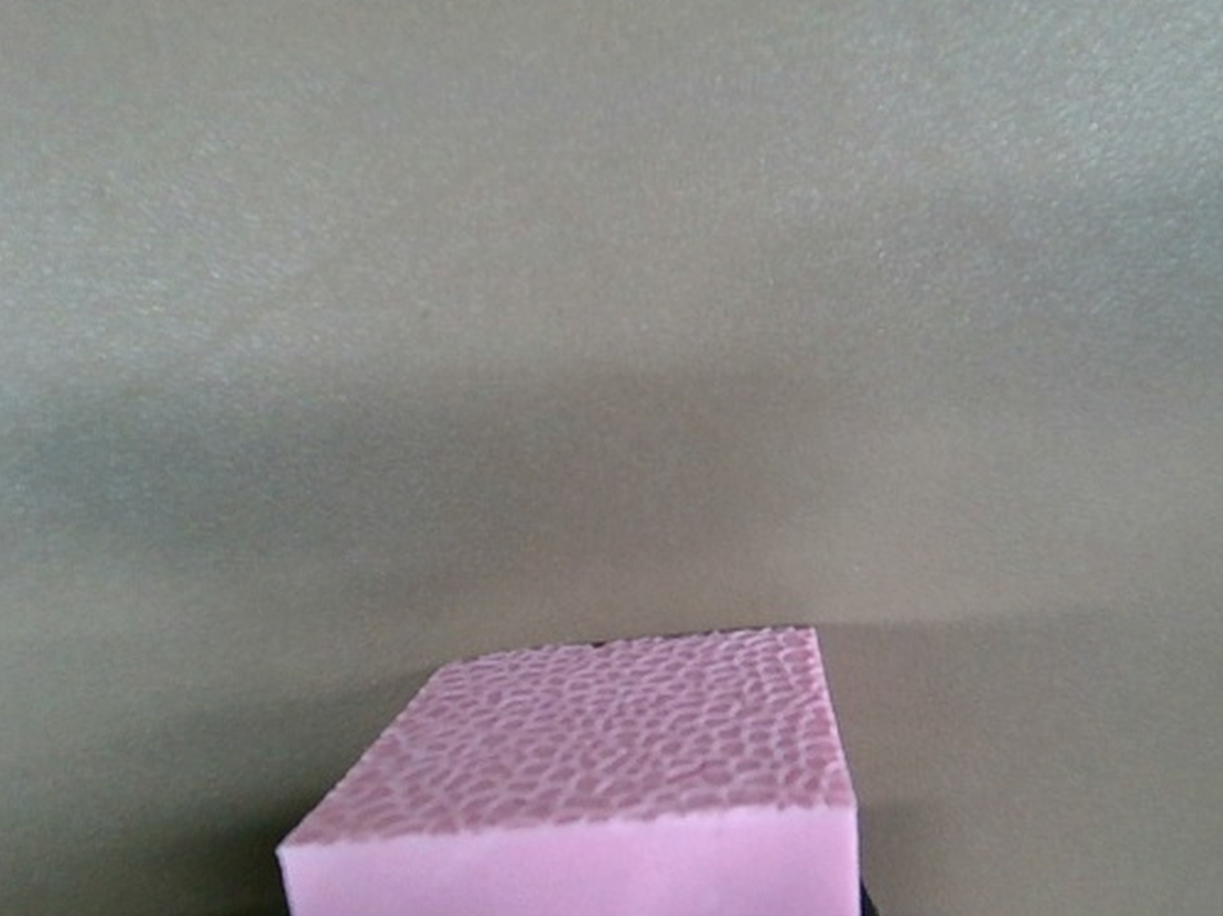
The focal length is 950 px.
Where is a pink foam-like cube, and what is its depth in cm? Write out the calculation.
Location: (622, 814)
Endpoints: (303, 822), (855, 822)
Apparent size = 855 - 303 = 552 px
True size: about 5.8 cm
Depth = focal length * true size / apparent size = 950 * 5.8 / 552 = 10.0 cm
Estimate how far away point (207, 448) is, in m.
0.15
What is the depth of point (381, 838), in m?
0.09
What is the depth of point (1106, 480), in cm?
14.9
